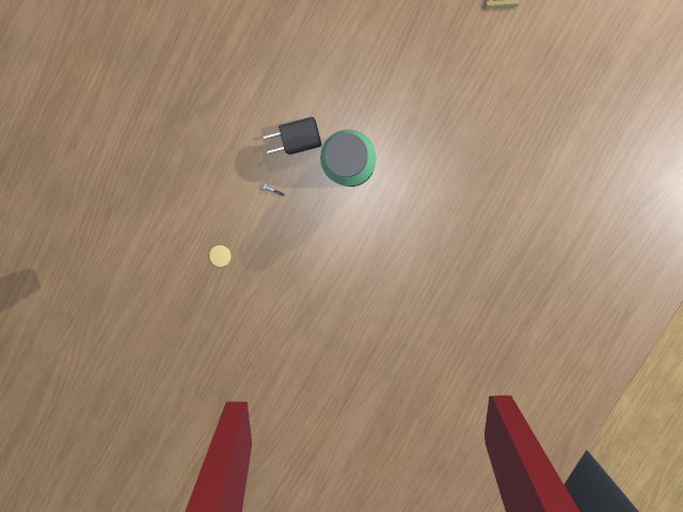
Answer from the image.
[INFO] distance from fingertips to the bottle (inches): 10.3
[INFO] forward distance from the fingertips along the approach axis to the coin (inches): 13.3
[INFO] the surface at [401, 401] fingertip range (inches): 14.9
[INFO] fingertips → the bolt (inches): 14.3
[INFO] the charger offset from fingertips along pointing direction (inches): 13.6
